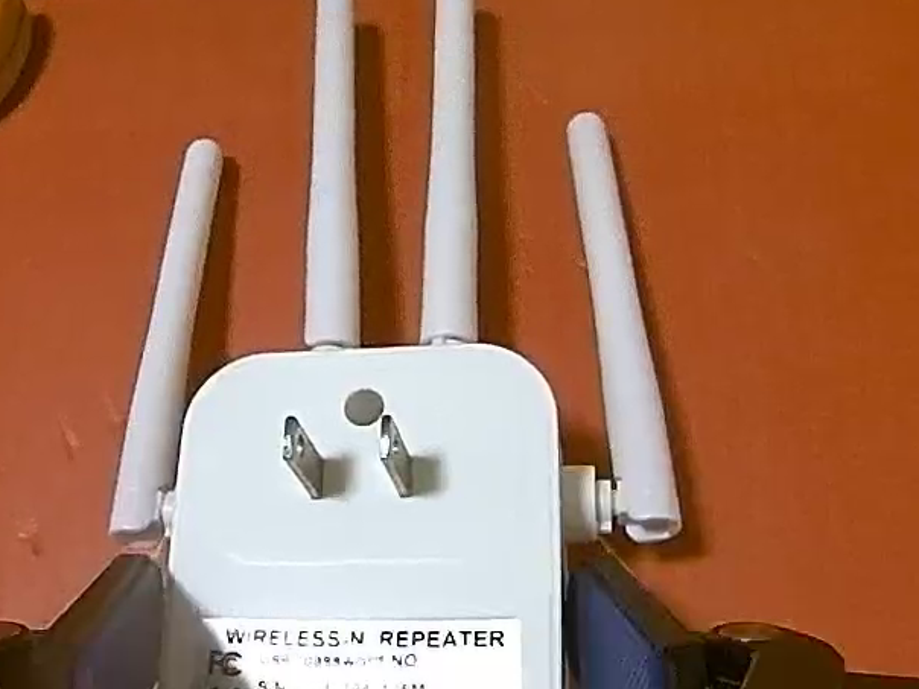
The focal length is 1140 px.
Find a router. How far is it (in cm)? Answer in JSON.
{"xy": [365, 522], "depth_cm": 13.6}
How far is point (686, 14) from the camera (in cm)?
22.9
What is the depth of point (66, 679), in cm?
10.1
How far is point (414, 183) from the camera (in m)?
0.223
